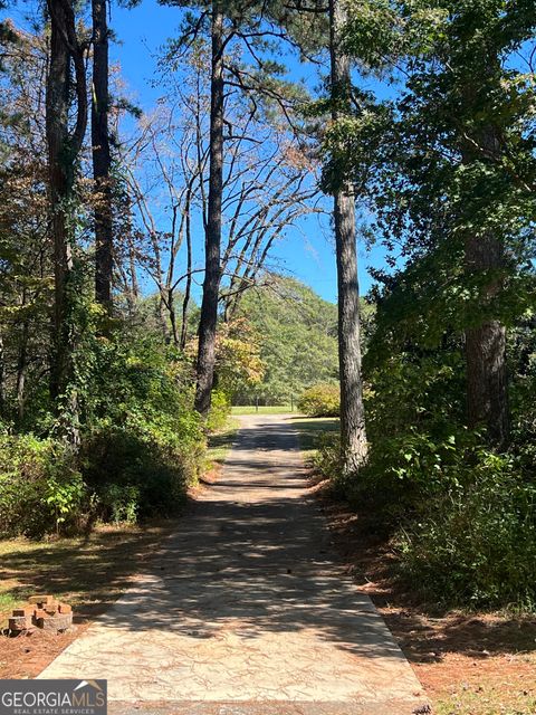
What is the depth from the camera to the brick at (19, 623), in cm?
483.2
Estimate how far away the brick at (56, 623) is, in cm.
487.5
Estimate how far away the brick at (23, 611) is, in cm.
492.6
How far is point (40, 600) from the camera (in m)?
5.188
